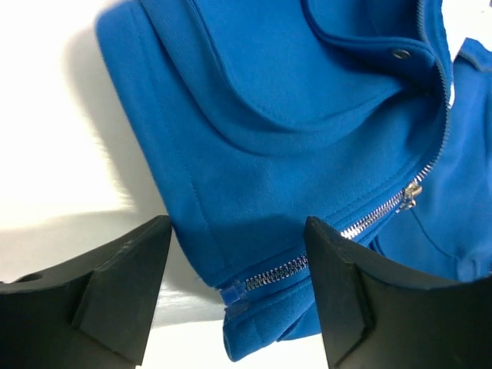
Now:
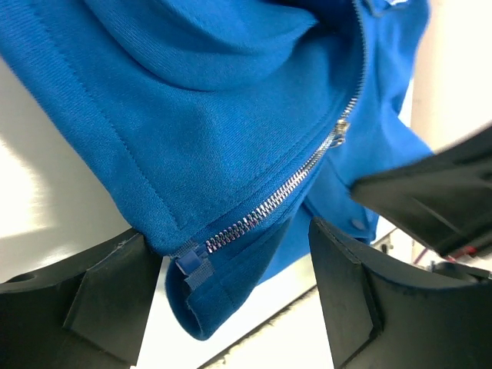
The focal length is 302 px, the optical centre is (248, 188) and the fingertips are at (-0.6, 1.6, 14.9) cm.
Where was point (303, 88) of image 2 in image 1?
[371, 151]
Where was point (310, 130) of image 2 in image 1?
[367, 193]
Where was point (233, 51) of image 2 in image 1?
[292, 131]
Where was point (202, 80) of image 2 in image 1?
[266, 148]
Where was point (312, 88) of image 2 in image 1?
[381, 152]
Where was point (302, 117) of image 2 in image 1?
[361, 180]
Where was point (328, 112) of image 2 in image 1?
[395, 175]
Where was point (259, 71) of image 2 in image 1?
[320, 142]
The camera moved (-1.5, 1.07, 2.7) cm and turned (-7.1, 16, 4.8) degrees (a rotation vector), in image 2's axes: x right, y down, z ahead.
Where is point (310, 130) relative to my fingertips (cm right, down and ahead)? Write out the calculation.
In image 1: (367, 193)
Lens distortion: small
Without the rotation = (367, 193) rotated by (7.1, -16, -4.8) degrees = (276, 150)
Parallax in x = 276 − 310 = -34 px
Pixels from centre = 276 − 248 = 28 px
Depth = (focal length × move right − pixels from centre × move ahead) ÷ parallax = (302 × (-1.5) − 28 × 2.7) ÷ (-34) = (-453 − 75.6) ÷ (-34) = -528.6 ÷ (-34) = 15.5 cm
Right of the camera = (x − centre x) × depth ÷ focal length = (310 − 248) × 15.5 ÷ 302 = 3.2 cm
Down from the camera = (y − centre y) × depth ÷ focal length = (130 − 188) × 15.5 ÷ 302 = -3.0 cm
From the fingertips = (right, down, depth) − fingertips = (3.2, -3.0, 15.5) − (-0.6, 1.6, 14.9) = (3.8, -4.6, 0.6) cm
Between the fingers? no
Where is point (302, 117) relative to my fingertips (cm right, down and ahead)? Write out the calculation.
In image 1: (361, 180)
Lens distortion: small
Without the rotation = (361, 180) rotated by (7.1, -16, -4.8) degrees = (270, 138)
Parallax in x = 270 − 302 = -32 px
Pixels from centre = 270 − 248 = 22 px
Depth = (focal length × move right − pixels from centre × move ahead) ÷ parallax = (302 × (-1.5) − 22 × 2.7) ÷ (-32) = (-453 − 59.4) ÷ (-32) = -512.4 ÷ (-32) = 16.0 cm
Right of the camera = (x − centre x) × depth ÷ focal length = (302 − 248) × 16.0 ÷ 302 = 2.9 cm
Down from the camera = (y − centre y) × depth ÷ focal length = (117 − 188) × 16.0 ÷ 302 = -3.8 cm
From the fingertips = (right, down, depth) − fingertips = (2.9, -3.8, 16.0) − (-0.6, 1.6, 14.9) = (3.5, -5.4, 1.1) cm
Between the fingers? no
